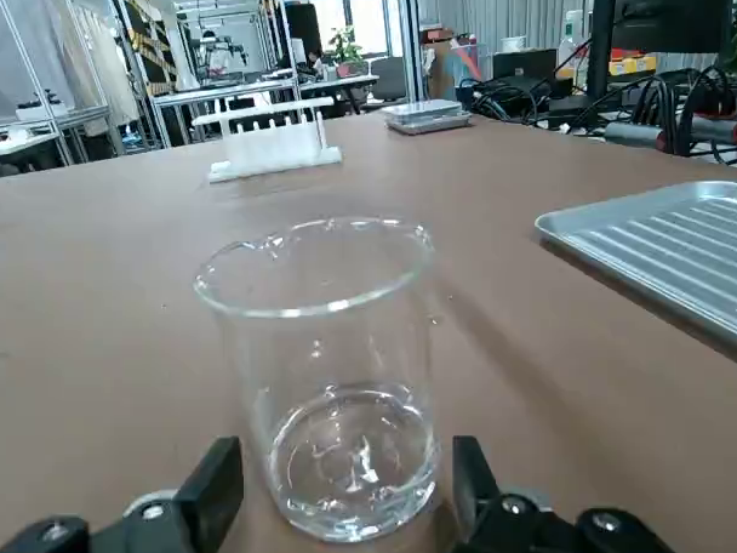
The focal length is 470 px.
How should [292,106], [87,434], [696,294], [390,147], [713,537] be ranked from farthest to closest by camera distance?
[390,147] > [292,106] > [696,294] > [87,434] > [713,537]

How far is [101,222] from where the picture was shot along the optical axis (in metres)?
0.64

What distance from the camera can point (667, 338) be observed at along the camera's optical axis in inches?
9.63

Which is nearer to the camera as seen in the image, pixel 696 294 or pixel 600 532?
pixel 600 532

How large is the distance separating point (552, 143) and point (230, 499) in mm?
705

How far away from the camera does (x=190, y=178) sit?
847 millimetres

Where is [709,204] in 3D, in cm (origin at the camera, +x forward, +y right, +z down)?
(39.6, 29.3, -6.2)

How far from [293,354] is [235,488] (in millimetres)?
47

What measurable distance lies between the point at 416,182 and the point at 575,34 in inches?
37.65

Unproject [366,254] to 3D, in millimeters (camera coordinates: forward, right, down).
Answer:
(150, -1, -7)

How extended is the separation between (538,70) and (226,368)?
113.0cm

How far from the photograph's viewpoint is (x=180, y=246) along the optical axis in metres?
0.50

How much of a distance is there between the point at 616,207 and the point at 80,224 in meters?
0.66

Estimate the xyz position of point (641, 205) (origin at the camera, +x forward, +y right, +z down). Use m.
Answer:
(0.398, 0.235, -0.061)

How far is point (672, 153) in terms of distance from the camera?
565mm

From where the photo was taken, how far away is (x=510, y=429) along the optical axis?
0.20m

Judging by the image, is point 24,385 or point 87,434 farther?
point 24,385

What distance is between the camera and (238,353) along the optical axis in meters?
0.17

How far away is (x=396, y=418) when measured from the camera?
0.18 m

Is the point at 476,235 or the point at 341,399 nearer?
the point at 341,399

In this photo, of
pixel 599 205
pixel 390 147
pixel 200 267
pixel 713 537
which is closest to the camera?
pixel 713 537

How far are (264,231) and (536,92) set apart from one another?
2.302ft

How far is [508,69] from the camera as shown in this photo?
3.816 ft
